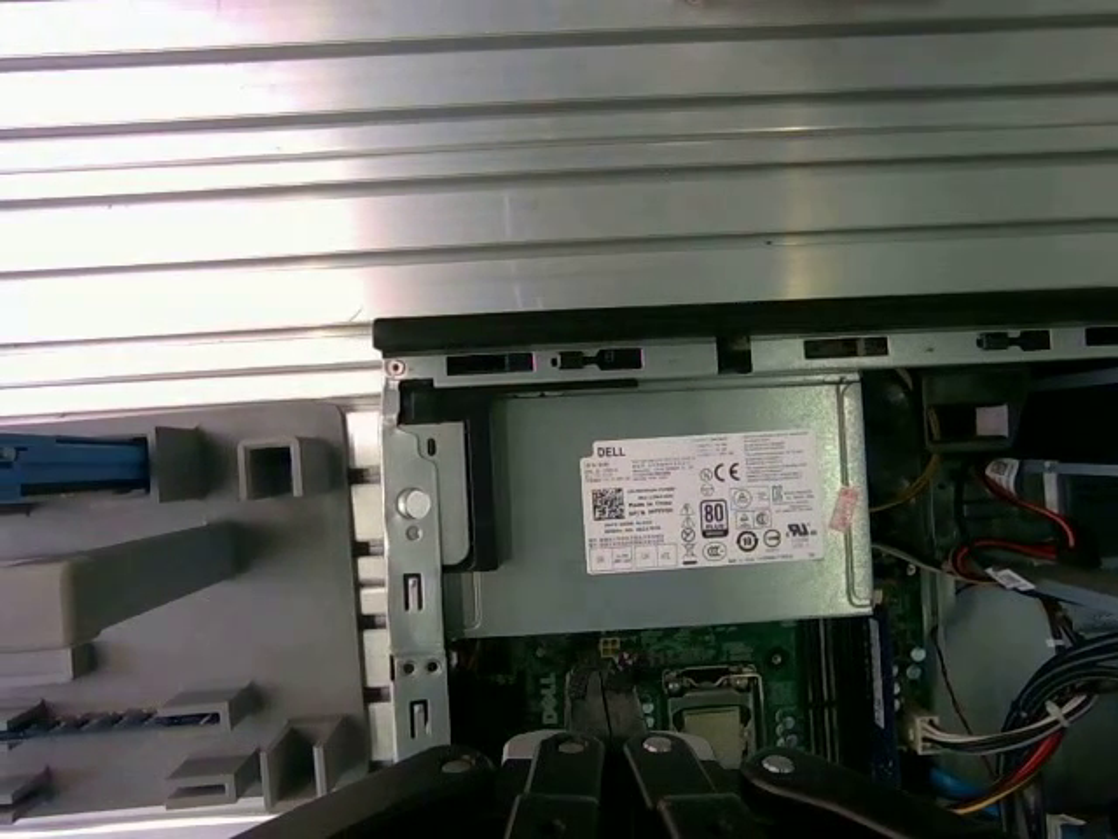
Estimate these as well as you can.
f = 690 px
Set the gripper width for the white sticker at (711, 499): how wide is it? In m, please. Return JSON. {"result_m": 0.042}
